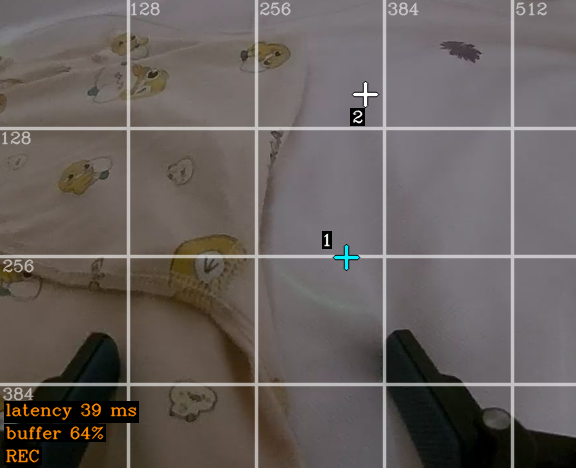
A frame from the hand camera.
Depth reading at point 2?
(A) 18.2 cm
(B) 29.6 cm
(A) 18.2 cm
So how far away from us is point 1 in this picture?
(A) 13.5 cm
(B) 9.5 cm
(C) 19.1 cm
(A) 13.5 cm
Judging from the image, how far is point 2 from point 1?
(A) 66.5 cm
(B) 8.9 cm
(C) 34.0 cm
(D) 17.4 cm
(B) 8.9 cm
